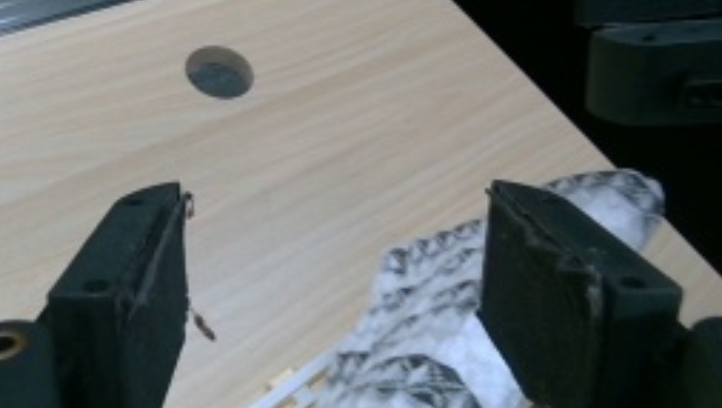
Please give distance of the cloth at pixel (426, 326) from the spot at (64, 352).
11.5 centimetres

Is it the cloth at pixel (426, 326) or the spot at (338, 115) that's farther from the camera?
the spot at (338, 115)

What depth does the camera see the spot at (64, 352) at?
6.7 centimetres

